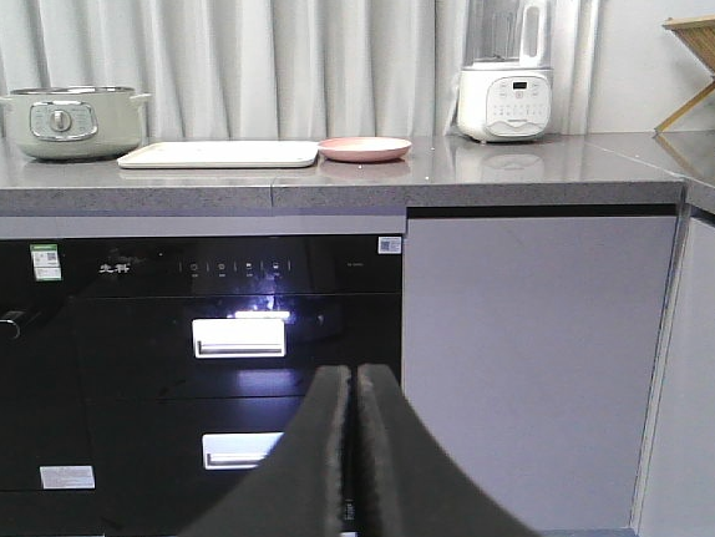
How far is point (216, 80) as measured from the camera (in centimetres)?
157.0

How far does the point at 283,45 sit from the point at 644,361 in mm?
1112

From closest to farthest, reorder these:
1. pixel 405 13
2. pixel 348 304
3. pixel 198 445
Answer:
pixel 348 304 → pixel 198 445 → pixel 405 13

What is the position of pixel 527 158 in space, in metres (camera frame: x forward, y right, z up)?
(1.250, 0.344, 0.222)

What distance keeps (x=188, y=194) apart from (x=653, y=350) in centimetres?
87.1

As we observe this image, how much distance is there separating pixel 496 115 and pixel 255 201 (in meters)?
0.662

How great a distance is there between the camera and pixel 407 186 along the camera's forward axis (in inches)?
40.25

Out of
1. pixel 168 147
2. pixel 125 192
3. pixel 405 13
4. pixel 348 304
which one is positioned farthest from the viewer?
pixel 405 13

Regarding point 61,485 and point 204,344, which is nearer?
point 204,344

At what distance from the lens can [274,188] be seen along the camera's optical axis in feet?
3.353

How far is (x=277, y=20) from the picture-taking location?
1.544m

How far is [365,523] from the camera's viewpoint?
0.089 meters

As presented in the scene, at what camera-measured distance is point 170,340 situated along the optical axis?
44.36 inches

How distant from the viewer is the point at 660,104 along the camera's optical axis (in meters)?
1.612

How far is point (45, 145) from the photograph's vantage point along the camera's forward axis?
47.47 inches

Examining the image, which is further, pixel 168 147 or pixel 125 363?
pixel 168 147

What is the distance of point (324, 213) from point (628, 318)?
575mm

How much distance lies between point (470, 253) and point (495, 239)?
0.048 metres

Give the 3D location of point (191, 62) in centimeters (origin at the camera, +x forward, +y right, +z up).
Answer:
(158.1, -42.6, 52.8)

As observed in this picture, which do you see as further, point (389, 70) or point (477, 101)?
point (389, 70)

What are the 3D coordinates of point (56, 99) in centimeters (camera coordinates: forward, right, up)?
(118.4, -57.6, 32.5)

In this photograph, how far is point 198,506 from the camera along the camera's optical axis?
1253 mm

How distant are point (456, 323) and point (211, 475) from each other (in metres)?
0.569
